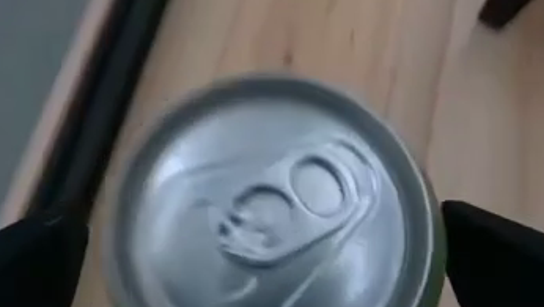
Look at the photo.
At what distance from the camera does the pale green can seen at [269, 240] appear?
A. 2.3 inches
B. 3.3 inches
B

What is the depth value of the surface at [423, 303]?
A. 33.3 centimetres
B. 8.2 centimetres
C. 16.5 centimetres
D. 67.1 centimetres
B

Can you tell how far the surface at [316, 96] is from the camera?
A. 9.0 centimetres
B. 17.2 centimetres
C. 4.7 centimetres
A

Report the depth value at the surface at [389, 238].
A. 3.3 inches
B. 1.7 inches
A

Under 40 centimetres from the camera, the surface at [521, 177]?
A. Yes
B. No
A

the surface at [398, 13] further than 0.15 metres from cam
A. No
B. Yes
B

